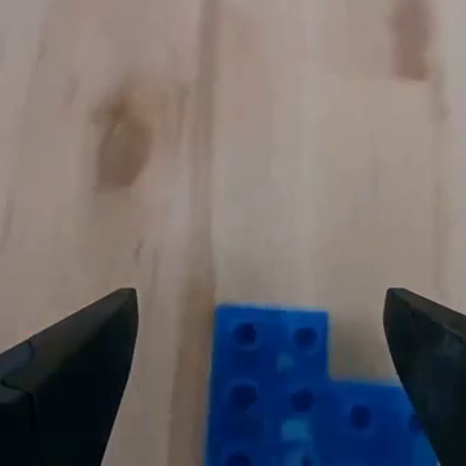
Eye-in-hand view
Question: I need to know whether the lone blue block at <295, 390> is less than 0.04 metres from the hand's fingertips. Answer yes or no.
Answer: Yes

